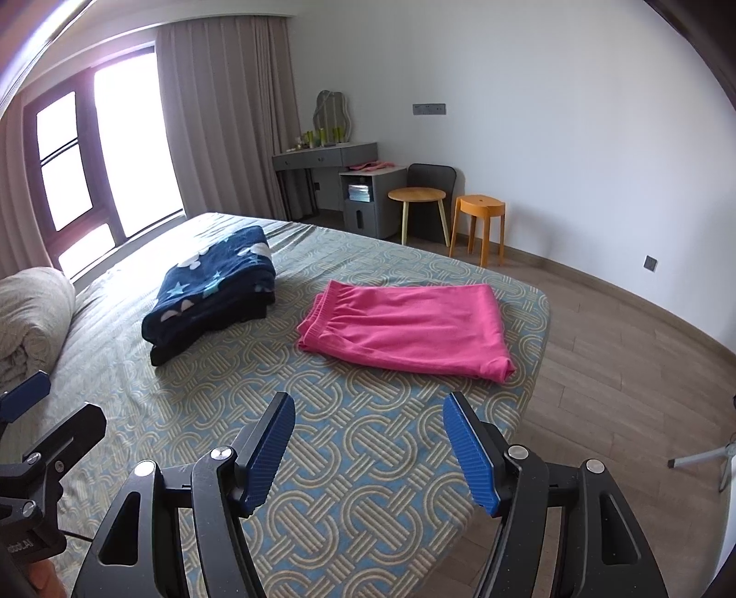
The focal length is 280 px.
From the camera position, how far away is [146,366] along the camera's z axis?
0.43 m

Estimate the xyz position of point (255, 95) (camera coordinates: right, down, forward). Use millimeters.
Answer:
(-1053, -2110, 1833)

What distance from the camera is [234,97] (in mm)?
1692

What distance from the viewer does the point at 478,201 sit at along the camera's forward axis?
4.838 feet

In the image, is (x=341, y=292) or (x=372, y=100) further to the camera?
(x=372, y=100)

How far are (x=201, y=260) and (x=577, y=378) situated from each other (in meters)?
1.40

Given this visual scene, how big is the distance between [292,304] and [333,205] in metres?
2.47

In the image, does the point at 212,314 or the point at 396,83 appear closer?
the point at 212,314

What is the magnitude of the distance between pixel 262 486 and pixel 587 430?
114.8 centimetres

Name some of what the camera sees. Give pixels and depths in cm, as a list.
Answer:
- pink pants [405,327]: 42.1 cm
- bed [368,506]: 24.6 cm

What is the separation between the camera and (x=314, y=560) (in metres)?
0.20

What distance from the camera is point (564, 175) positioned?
50.37 inches

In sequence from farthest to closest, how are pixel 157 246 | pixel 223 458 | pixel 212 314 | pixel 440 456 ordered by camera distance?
pixel 157 246 → pixel 212 314 → pixel 440 456 → pixel 223 458

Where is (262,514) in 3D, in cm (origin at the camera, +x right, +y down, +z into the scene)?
(-11.6, 20.7, 24.1)

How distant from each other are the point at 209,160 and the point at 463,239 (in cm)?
218.1

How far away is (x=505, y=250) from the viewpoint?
70.48 inches

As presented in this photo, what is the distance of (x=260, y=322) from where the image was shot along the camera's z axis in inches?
19.70

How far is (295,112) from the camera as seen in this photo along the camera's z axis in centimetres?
222.8
